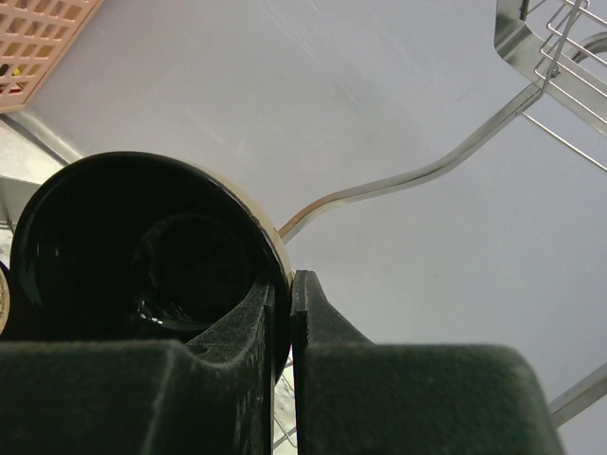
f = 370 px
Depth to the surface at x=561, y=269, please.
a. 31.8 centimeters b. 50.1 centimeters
b
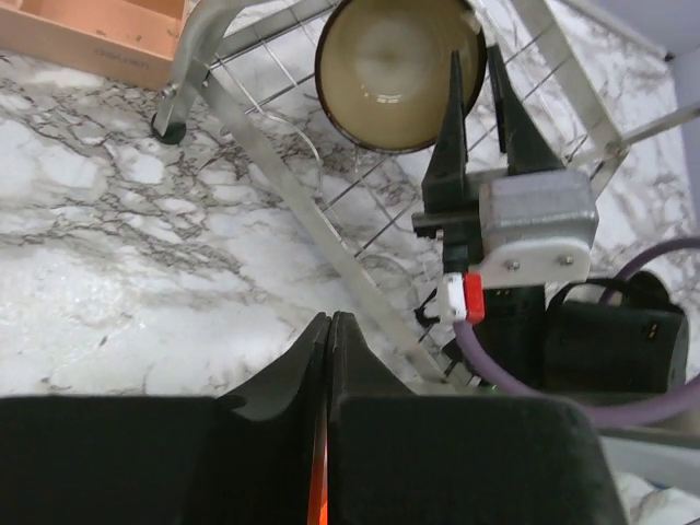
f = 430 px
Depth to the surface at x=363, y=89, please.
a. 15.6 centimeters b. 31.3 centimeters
b
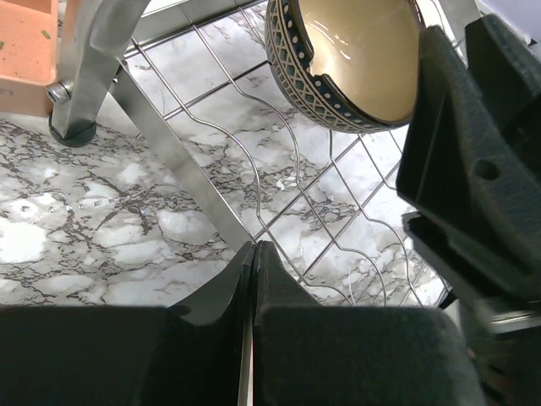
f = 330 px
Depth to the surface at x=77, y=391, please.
2.8 centimeters
